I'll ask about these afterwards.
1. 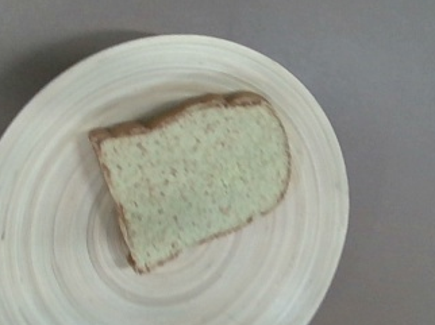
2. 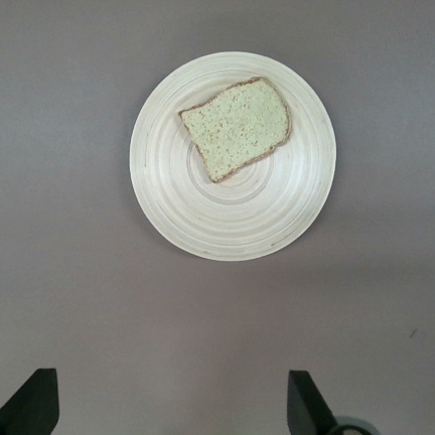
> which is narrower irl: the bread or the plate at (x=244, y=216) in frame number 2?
bread
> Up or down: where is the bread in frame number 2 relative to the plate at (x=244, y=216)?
up
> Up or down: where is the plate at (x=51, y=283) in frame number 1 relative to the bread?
down
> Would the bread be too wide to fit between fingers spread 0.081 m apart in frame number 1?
yes
